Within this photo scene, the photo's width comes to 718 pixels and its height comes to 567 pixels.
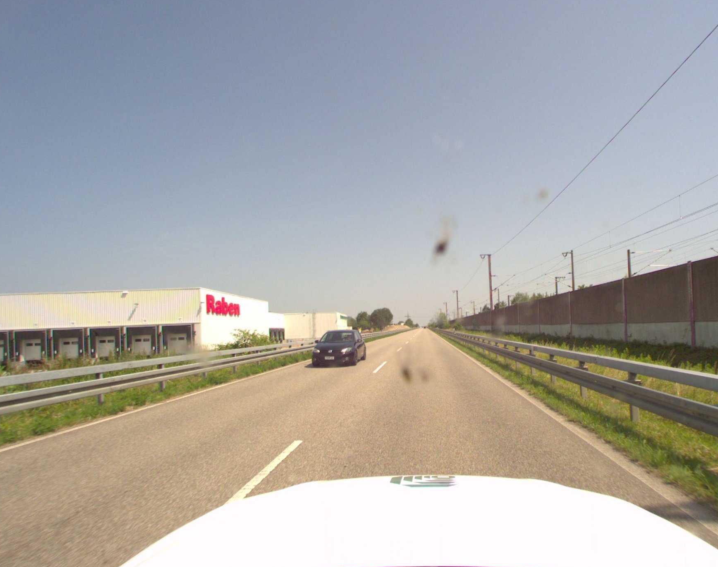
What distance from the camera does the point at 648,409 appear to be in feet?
14.9

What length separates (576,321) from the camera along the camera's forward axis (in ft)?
80.2

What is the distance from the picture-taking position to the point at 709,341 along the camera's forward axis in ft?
40.2

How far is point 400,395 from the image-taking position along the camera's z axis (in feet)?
28.4

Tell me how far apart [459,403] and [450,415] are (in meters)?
1.08

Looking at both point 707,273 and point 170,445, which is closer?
point 170,445

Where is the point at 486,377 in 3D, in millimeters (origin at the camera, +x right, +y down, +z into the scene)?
(3790, 2709, 11125)

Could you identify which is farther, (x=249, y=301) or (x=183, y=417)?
(x=249, y=301)

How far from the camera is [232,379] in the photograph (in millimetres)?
12893

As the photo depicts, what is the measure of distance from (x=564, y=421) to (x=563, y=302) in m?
24.1

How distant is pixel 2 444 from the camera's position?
628cm

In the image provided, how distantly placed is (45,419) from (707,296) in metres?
18.8

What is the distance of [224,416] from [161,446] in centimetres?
177

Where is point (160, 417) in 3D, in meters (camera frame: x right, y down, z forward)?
(-3.48, 2.39, 7.57)

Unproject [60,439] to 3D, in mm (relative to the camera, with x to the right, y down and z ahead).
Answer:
(-4237, 2262, 6291)

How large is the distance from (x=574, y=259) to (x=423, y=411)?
58441mm

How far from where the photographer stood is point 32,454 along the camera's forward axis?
5.59 m

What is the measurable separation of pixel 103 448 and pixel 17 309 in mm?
57871

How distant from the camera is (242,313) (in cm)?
6236

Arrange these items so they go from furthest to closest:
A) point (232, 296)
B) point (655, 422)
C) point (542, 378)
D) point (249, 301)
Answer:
point (249, 301)
point (232, 296)
point (542, 378)
point (655, 422)

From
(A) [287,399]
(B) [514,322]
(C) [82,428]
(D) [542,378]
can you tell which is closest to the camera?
(C) [82,428]

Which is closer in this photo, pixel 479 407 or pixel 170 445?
pixel 170 445

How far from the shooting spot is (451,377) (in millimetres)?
11338
